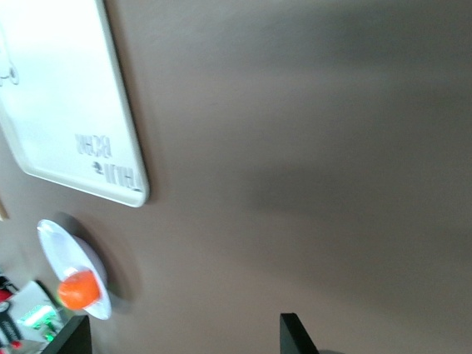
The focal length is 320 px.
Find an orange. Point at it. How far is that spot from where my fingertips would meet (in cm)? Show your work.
Where the fingertips would meet: at (186, 318), depth ≈ 16.4 cm
Orange: at (78, 291), depth ≈ 57.2 cm
Ahead = object depth - fingertip depth = 57.2 - 16.4 = 40.8 cm
Right of the fingertips ≈ -21.9 cm
Down from the fingertips ≈ 10.0 cm
Total distance = √(ahead² + right² + down²) = √(40.8² + (-21.9)² + 10.0²) = 47.4 cm
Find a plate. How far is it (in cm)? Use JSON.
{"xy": [69, 254], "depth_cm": 65.0}
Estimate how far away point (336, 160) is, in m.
0.22
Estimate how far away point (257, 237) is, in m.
0.31
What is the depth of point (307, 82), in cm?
21.2
